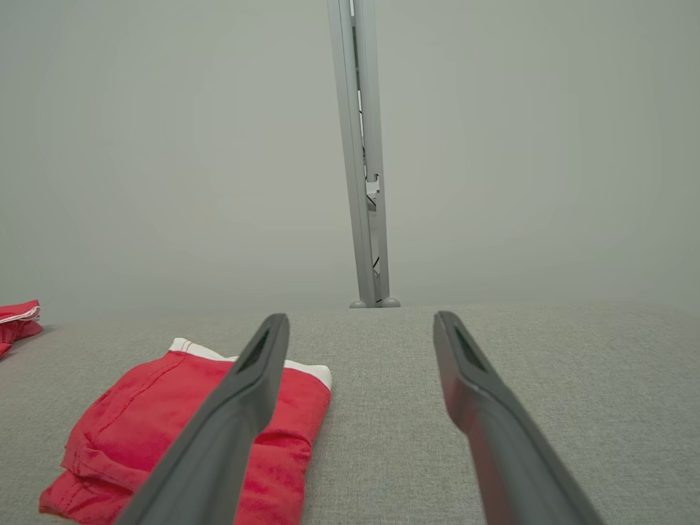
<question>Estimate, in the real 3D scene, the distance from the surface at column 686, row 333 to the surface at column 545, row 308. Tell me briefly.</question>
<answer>That's roughly 13.9 centimetres.</answer>
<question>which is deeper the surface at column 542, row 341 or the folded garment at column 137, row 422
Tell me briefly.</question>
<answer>The surface at column 542, row 341 lies farther out.</answer>
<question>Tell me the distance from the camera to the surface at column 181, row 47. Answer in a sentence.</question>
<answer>The camera is 65.2 centimetres from the surface at column 181, row 47.</answer>
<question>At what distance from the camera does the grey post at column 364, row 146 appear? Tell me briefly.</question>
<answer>68.2 centimetres or so.</answer>
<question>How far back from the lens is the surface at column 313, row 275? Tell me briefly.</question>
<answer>Close to 77.2 centimetres.</answer>
